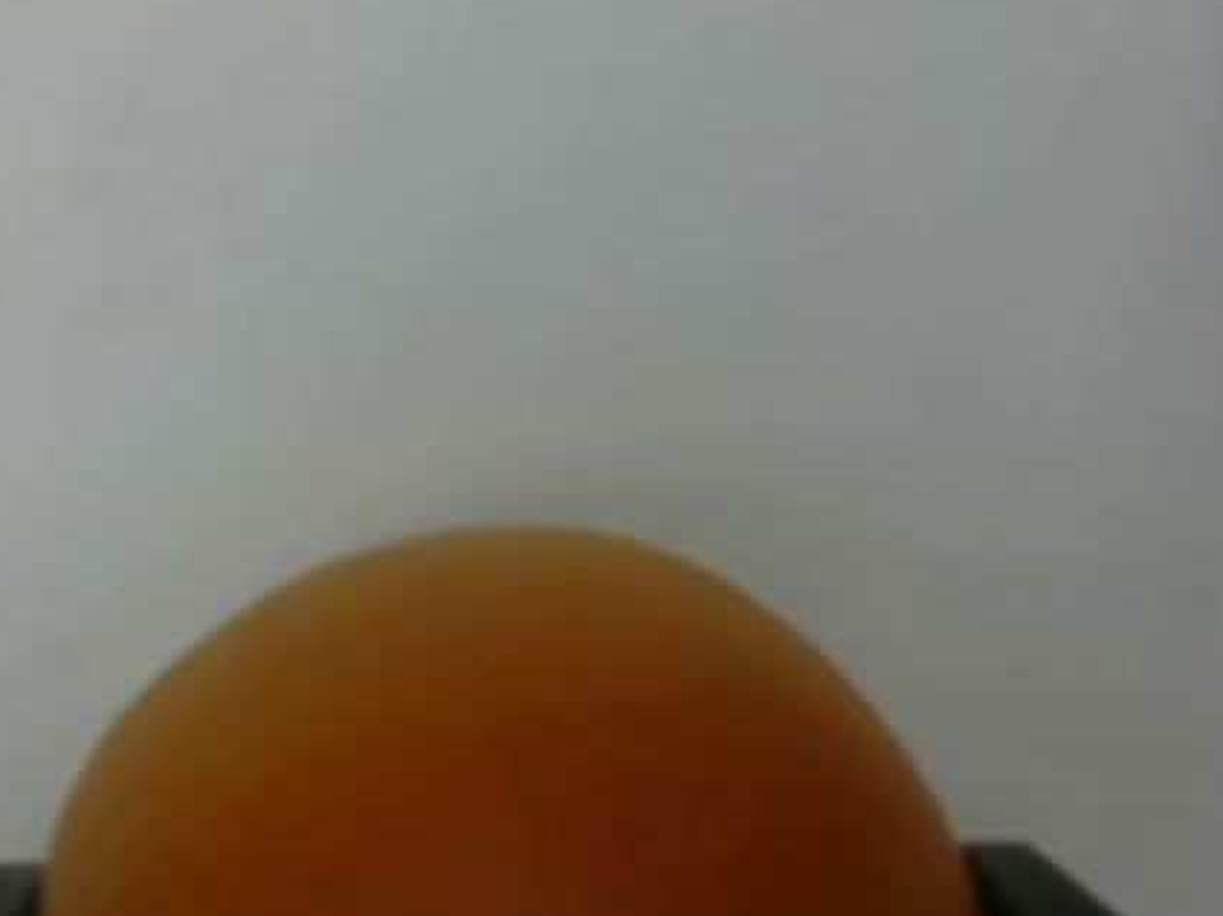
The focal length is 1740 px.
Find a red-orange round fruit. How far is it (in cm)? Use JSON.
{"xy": [502, 868], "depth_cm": 8.8}
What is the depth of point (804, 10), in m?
0.132
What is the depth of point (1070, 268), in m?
0.138
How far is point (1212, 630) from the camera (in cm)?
14.6
